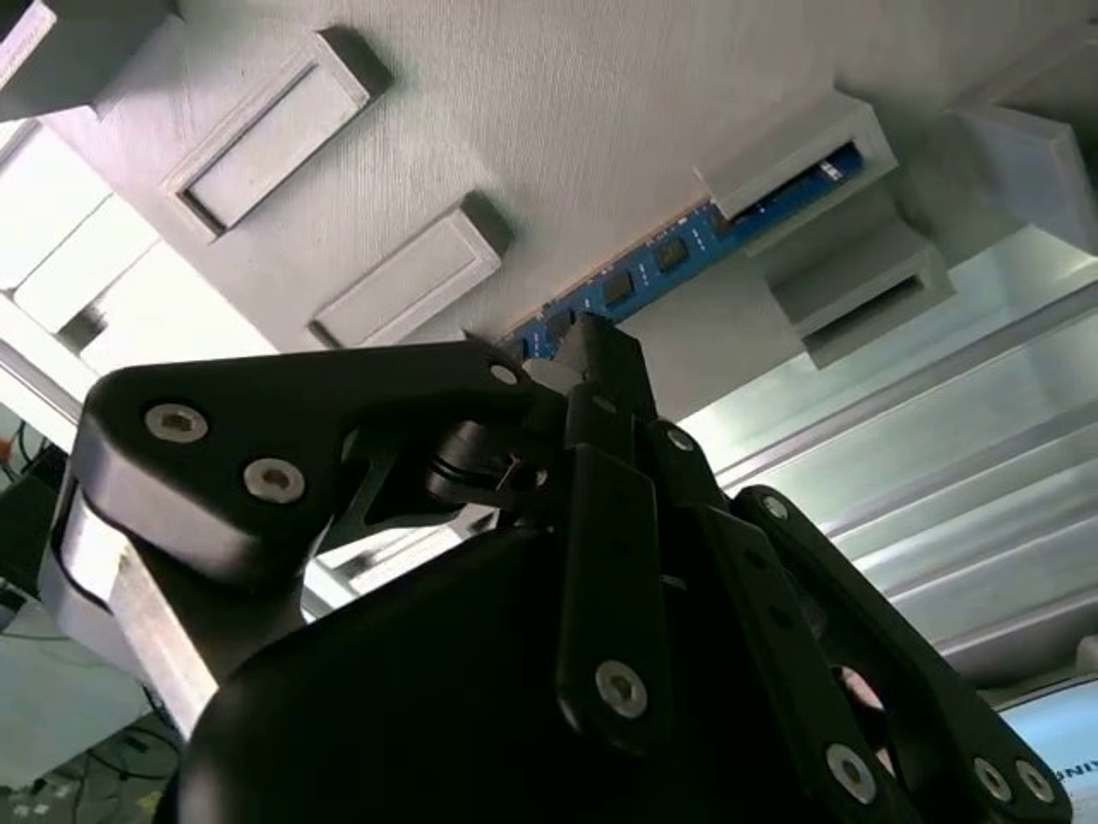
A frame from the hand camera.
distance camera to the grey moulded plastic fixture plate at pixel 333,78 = 0.148 metres
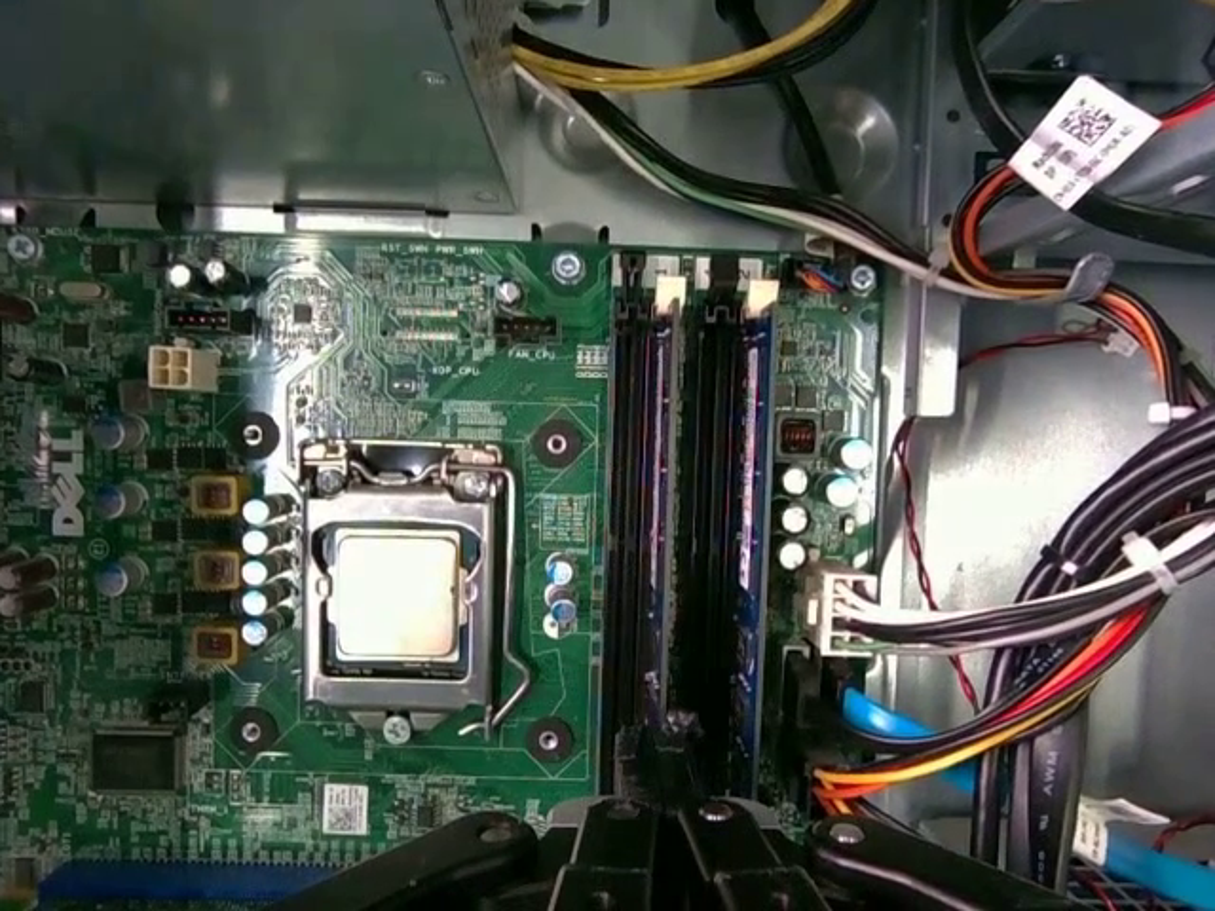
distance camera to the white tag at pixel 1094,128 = 0.111 metres
